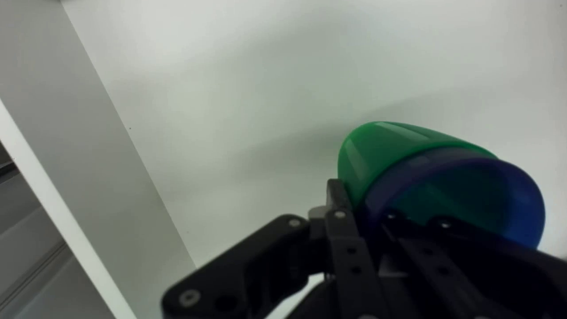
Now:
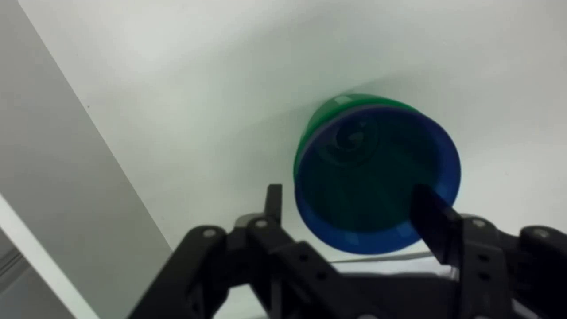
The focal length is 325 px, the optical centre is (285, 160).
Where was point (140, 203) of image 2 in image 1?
[168, 217]
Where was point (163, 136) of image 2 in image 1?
[195, 158]
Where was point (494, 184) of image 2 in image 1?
hidden
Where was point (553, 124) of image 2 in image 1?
[539, 163]
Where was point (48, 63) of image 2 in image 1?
[99, 91]
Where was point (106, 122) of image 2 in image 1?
[145, 143]
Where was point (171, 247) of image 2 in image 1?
[191, 258]
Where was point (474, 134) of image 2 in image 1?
hidden
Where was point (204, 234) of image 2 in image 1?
on the gripper
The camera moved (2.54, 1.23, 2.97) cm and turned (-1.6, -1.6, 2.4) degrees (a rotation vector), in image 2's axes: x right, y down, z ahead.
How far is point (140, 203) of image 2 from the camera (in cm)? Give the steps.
In image 1: (168, 217)
Lens distortion: small
With the camera's turn undone = (168, 217) rotated by (1.6, 1.6, -2.4) degrees = (181, 212)
Shift in x = 181 - 140 = 41 px
Pixels from centre = 181 - 285 = -104 px
Depth = (focal length × move right - pixels from centre × move ahead) / shift = (325 × 2.54 - (-104) × 2.97) / 41 = (825.5 - (-308.88)) / 41 = 1134.38 / 41 = 27.7 cm
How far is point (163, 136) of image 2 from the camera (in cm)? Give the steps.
In image 1: (195, 158)
Lens distortion: small
With the camera's turn undone = (195, 158) rotated by (1.6, 1.6, -2.4) degrees = (204, 153)
Shift in x = 204 - 163 = 41 px
Pixels from centre = 204 - 285 = -81 px
Depth = (focal length × move right - pixels from centre × move ahead) / shift = (325 × 2.54 - (-81) × 2.97) / 41 = (825.5 - (-240.57)) / 41 = 1066.07 / 41 = 26.0 cm
